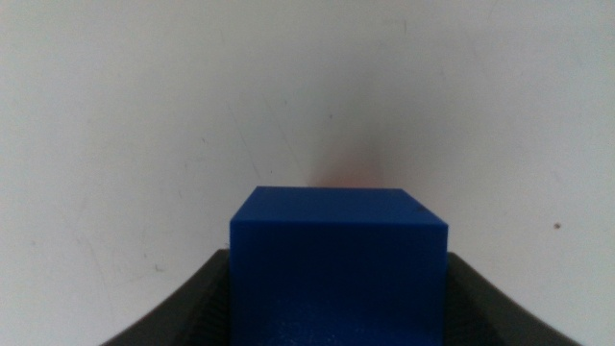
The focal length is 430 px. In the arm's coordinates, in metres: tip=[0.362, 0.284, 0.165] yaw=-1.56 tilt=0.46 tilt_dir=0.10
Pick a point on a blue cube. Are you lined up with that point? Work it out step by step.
Blue cube: pixel (338, 252)
Where the gripper would land: (327, 292)
Gap right in the picture ≈ 0.003 m
Gap up in the picture ≈ 0.011 m
Picture right, in the arm's axes = (cos(yaw), sin(yaw)) = (cos(-1.56), sin(-1.56)) = (0.011, -1.000)
Picture up, in the arm's axes = (-sin(yaw), cos(yaw)) = (1.000, 0.011)
Move = gap right × picture right + gap up × picture up = 0.003 × (0.011, -1.000) + 0.011 × (1.000, 0.011) = (0.011, -0.003) m
Goal = tip + move = (0.362, 0.284) + (0.011, -0.003) = (0.373, 0.281) m
Distance to move = √(0.011² + (-0.003)²) = 0.011 m
Lined up (within 0.02 m)? 0.011 < 0.02, so yes
